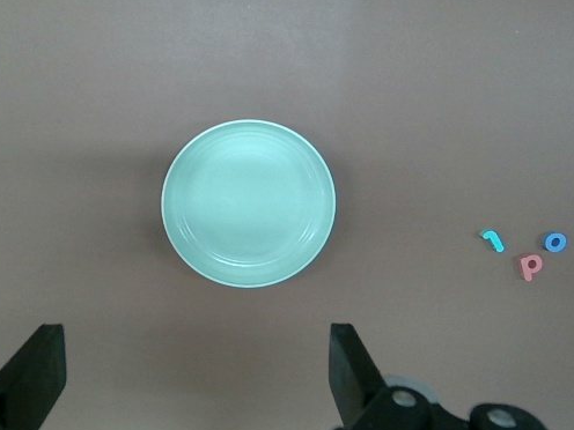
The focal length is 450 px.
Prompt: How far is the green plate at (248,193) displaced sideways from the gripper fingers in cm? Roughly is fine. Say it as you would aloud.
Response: Three centimetres to the right.

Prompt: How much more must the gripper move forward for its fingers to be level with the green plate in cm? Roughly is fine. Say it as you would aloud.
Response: Thirty-six centimetres.

